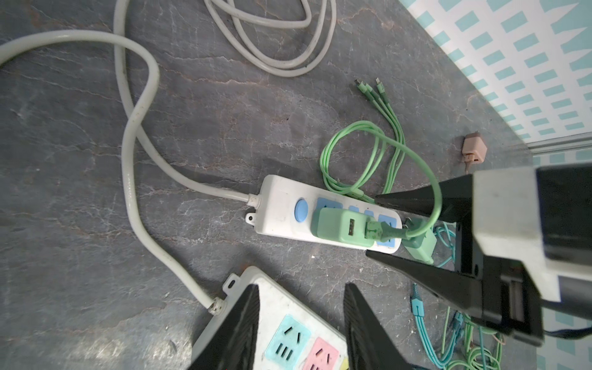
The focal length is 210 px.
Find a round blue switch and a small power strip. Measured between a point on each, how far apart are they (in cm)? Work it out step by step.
Round blue switch: pixel (301, 210), depth ≈ 19.8 cm
Small power strip: pixel (299, 342), depth ≈ 18.6 cm
Offset in the image plane ≈ 11.0 cm
Depth offset = 19.8 - 18.6 = 1.2 cm
Distance = sqrt(offset in the image plane^2 + depth offset^2) = sqrt(11.0^2 + 1.2^2) = 11.1 cm
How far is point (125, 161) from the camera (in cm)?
14.8
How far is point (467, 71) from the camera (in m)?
0.50
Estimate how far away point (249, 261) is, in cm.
20.1
